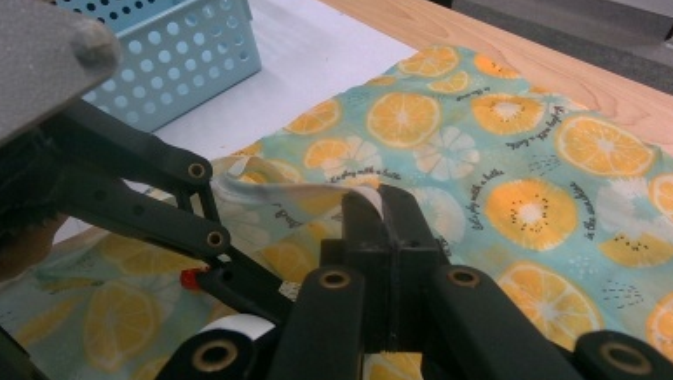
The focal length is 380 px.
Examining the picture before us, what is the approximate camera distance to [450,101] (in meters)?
0.27

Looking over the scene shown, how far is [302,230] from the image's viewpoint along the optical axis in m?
0.20

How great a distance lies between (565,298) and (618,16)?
1.59 metres

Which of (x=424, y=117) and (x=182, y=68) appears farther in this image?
(x=182, y=68)

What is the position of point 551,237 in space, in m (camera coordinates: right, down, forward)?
(0.118, 0.026, 0.205)

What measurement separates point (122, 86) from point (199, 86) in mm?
59

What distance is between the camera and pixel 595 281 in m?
0.19

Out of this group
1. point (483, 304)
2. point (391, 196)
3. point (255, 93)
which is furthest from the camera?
point (255, 93)

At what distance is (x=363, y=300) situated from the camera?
0.220 feet

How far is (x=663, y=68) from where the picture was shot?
1.19 meters

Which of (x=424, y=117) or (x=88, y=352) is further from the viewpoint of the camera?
(x=424, y=117)

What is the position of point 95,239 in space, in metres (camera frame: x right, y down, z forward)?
(-0.143, 0.029, 0.224)

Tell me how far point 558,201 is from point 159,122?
0.30 metres

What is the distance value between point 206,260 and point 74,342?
149mm

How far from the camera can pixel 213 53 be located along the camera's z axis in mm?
307

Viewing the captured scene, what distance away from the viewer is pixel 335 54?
350 mm

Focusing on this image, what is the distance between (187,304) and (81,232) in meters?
0.09

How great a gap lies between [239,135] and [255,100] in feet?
0.14

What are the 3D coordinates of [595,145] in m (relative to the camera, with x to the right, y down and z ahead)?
(0.157, -0.027, 0.227)

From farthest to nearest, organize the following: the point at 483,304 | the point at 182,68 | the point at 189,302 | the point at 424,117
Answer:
1. the point at 182,68
2. the point at 424,117
3. the point at 189,302
4. the point at 483,304

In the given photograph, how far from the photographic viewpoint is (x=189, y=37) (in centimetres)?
28.6

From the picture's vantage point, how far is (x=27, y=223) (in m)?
0.11

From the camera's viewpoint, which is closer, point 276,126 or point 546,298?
point 546,298
